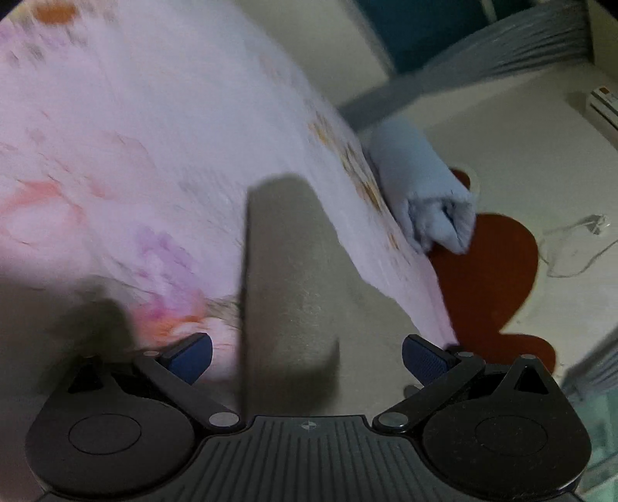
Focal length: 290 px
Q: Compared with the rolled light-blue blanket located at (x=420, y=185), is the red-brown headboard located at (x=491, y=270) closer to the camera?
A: no
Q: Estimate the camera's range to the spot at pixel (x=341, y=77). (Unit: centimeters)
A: roughly 142.5cm
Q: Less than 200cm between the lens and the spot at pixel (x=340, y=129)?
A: yes
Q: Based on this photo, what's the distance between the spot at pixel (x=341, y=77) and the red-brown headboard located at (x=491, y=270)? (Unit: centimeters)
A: roughly 135.2cm
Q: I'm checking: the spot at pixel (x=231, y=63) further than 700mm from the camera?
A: no
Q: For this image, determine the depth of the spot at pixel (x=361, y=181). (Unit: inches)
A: roughly 29.7in
